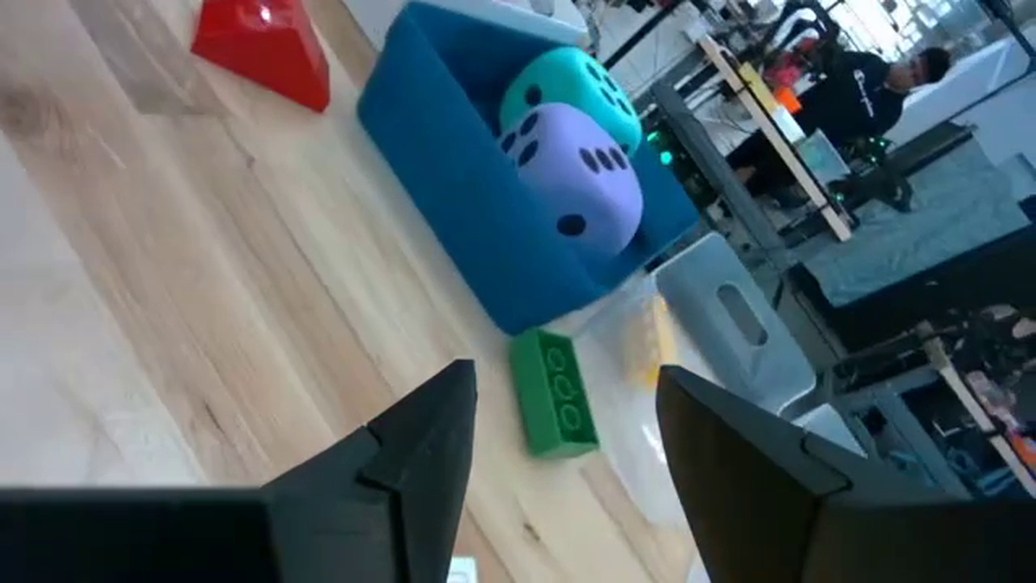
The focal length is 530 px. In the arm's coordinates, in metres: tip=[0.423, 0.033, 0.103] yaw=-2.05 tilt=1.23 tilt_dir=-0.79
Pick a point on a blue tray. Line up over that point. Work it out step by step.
Blue tray: at (470, 211)
Where the gripper would land: (319, 533)
Error right in the image ~ 0.026 m
Error up in the image ~ 0.161 m
Image right, in the arm's axes = (cos(yaw), sin(yaw)) = (cos(-2.05), sin(-2.05)) = (-0.461, -0.887)
Image up, in the arm's axes = (-sin(yaw), cos(yaw)) = (0.887, -0.461)
Move = error right * image right + error up * image up = 0.026 * (-0.461, -0.887) + 0.161 * (0.887, -0.461) = (0.131, -0.097) m
New position = tip + move = (0.423, 0.033) + (0.131, -0.097) = (0.554, -0.064) m
Distance to move = sqrt(0.131**2 + (-0.097)**2) = 0.163 m
Lined up before moving (within 0.02 m)? 0.163 >= 0.02, so no
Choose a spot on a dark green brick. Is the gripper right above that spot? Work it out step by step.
Dark green brick: at (556, 389)
Where the gripper would land: (319, 533)
Error right in the image ~ 0.095 m
Error up in the image ~ 0.086 m
Image right, in the arm's axes = (cos(yaw), sin(yaw)) = (cos(-2.05), sin(-2.05)) = (-0.461, -0.887)
Image up, in the arm's axes = (-sin(yaw), cos(yaw)) = (0.887, -0.461)
Move = error right * image right + error up * image up = 0.095 * (-0.461, -0.887) + 0.086 * (0.887, -0.461) = (0.032, -0.124) m
New position = tip + move = (0.423, 0.033) + (0.032, -0.124) = (0.455, -0.091) m
Distance to move = sqrt(0.032**2 + (-0.124)**2) = 0.128 m
Lined up (within 0.02 m)? 0.128 >= 0.02, so no
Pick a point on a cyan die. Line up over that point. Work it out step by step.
Cyan die: at (557, 81)
Where the gripper would land: (319, 533)
Error right in the image ~ 0.065 m
Error up in the image ~ 0.307 m
Image right, in the arm's axes = (cos(yaw), sin(yaw)) = (cos(-2.05), sin(-2.05)) = (-0.461, -0.887)
Image up, in the arm's axes = (-sin(yaw), cos(yaw)) = (0.887, -0.461)
Move = error right * image right + error up * image up = 0.065 * (-0.461, -0.887) + 0.307 * (0.887, -0.461) = (0.242, -0.199) m
New position = tip + move = (0.423, 0.033) + (0.242, -0.199) = (0.665, -0.166) m
Distance to move = sqrt(0.242**2 + (-0.199)**2) = 0.313 m
Lined up before moving (within 0.02 m)? 0.313 >= 0.02, so no
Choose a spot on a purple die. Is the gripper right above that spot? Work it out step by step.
Purple die: at (577, 170)
Where the gripper would land: (319, 533)
Error right in the image ~ 0.059 m
Error up in the image ~ 0.177 m
Image right, in the arm's axes = (cos(yaw), sin(yaw)) = (cos(-2.05), sin(-2.05)) = (-0.461, -0.887)
Image up, in the arm's axes = (-sin(yaw), cos(yaw)) = (0.887, -0.461)
Move = error right * image right + error up * image up = 0.059 * (-0.461, -0.887) + 0.177 * (0.887, -0.461) = (0.130, -0.134) m
New position = tip + move = (0.423, 0.033) + (0.130, -0.134) = (0.553, -0.101) m
Distance to move = sqrt(0.130**2 + (-0.134)**2) = 0.187 m
Lined up (within 0.02 m)? 0.187 >= 0.02, so no
